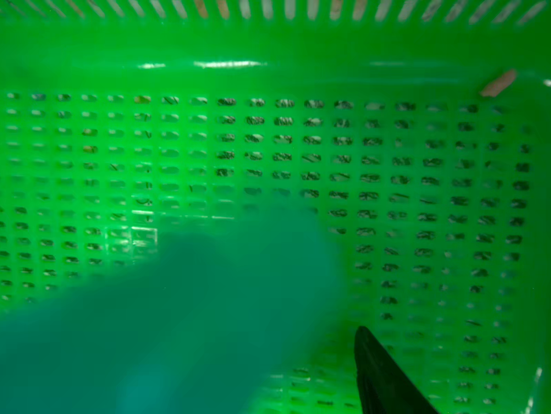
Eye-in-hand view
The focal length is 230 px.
The distance separating the surface at (342,54) and the surface at (388,56) is roughly 1.9 cm.
The distance of the surface at (55,193) from the surface at (481,224) is about 19.2 cm.
The surface at (461,211) is at a depth of 9.5 cm.
The segment joining the surface at (461,211) and the surface at (88,288) has a length of 17.4 cm.
For the surface at (88,288) versus the surface at (342,54), the deeper object is the surface at (88,288).
Along the camera's viewing axis, the surface at (388,56) is 9.1 cm out.
Of the surface at (481,224) and the surface at (32,261), the more distant from the viewpoint is the surface at (32,261).
